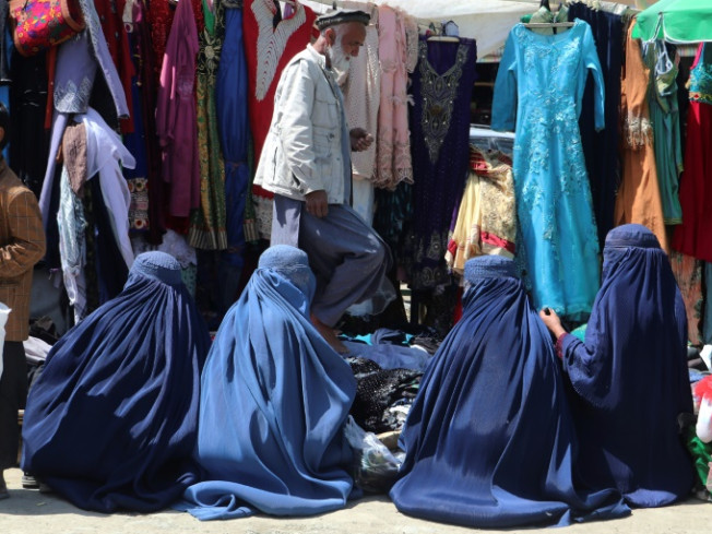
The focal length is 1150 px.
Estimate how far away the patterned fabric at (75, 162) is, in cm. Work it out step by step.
Edge pixels: (73, 121), (75, 193)
Actual span ≈ 35.5 cm
Span in the image = √((75 − 73)² + (193 − 121)²) = 72 px
Depth = focal length × actual span ÷ span in the image = 1150 × 35.5 ÷ 72 = 567.0 cm
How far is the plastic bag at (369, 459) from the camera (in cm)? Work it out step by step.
Edge pixels: (343, 430), (398, 474)
Actual span ≈ 28.5 cm
Span in the image = √((398 − 343)² + (474 − 430)²) = 70 px
Depth = focal length × actual span ÷ span in the image = 1150 × 28.5 ÷ 70 = 468.2 cm
